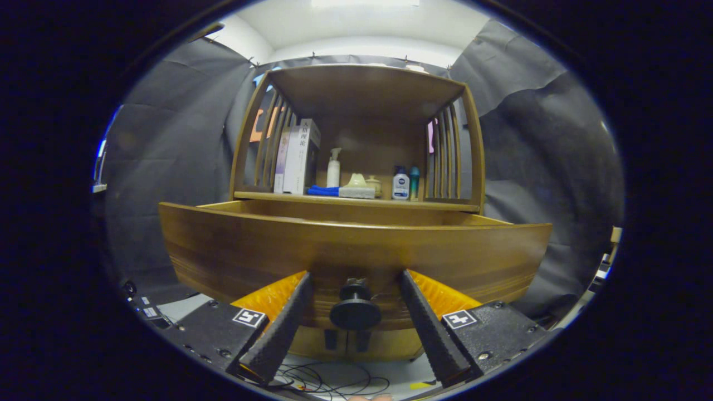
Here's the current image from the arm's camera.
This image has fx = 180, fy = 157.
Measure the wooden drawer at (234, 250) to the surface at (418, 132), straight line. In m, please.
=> 0.746 meters
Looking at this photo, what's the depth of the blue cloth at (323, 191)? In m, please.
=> 0.510 meters
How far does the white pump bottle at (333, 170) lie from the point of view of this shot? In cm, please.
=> 60.4 centimeters
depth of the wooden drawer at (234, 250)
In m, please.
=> 0.137 meters
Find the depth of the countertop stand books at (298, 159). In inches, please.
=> 19.5 inches
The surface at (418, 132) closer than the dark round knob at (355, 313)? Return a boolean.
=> False
